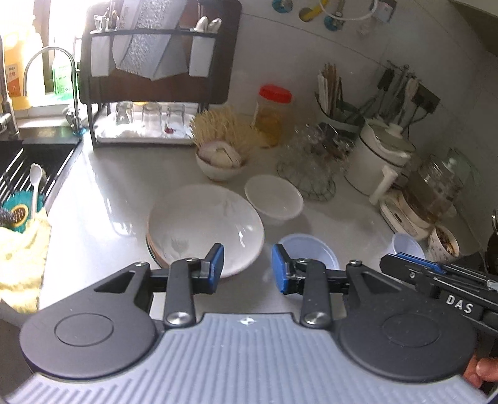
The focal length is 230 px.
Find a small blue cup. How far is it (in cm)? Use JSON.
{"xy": [408, 245], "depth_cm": 47.5}
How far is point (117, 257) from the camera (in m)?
0.32
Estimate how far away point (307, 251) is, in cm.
39.7
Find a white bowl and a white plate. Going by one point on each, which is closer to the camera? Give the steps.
White bowl: at (274, 199), depth ≈ 49.6 cm
White plate: at (205, 224), depth ≈ 40.3 cm
Depths: 40.3 < 49.6
Closer to the camera: white plate
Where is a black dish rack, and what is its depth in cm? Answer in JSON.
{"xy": [149, 93], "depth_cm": 49.0}
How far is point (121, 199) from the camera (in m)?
0.40
